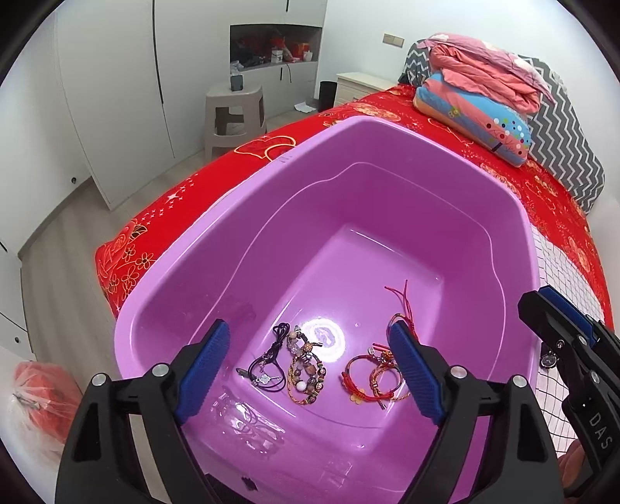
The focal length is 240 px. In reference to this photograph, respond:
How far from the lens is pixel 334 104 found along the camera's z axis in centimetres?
157.6

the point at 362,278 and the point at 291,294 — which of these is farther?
the point at 362,278

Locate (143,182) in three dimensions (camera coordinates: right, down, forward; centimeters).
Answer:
(-102.0, -47.0, 113.7)

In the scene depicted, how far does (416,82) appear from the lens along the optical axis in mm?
1229

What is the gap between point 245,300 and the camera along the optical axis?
0.22 metres

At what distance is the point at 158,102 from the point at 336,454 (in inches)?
60.93

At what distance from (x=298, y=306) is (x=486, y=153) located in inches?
43.69

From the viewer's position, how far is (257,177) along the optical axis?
0.17 meters

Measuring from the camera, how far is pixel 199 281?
145 mm

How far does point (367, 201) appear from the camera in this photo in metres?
0.35

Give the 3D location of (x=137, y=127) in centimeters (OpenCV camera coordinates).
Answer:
(-93.8, -71.7, 88.5)

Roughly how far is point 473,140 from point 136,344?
1.30m

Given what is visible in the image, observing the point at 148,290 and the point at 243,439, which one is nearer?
the point at 148,290

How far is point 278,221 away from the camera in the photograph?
0.21m

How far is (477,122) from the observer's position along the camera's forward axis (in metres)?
0.73

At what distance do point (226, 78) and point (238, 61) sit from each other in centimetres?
29.0

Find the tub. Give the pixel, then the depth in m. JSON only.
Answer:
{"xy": [295, 163], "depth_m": 0.188}

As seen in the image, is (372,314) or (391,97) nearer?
(372,314)
